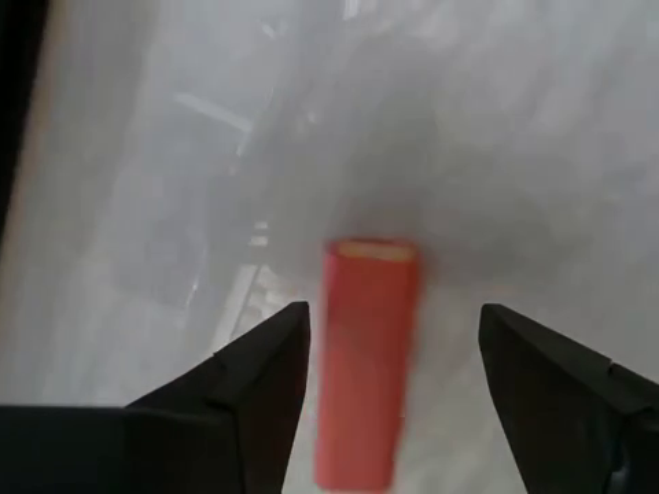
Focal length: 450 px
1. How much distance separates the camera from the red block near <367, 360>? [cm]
12.0 centimeters
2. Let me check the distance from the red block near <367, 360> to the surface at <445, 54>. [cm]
8.1 centimeters
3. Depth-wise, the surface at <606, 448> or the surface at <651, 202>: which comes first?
The surface at <606, 448>
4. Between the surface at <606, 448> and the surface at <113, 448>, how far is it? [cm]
6.0 centimeters
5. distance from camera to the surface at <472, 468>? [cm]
14.4 centimeters
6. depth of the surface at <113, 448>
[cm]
3.7 centimeters
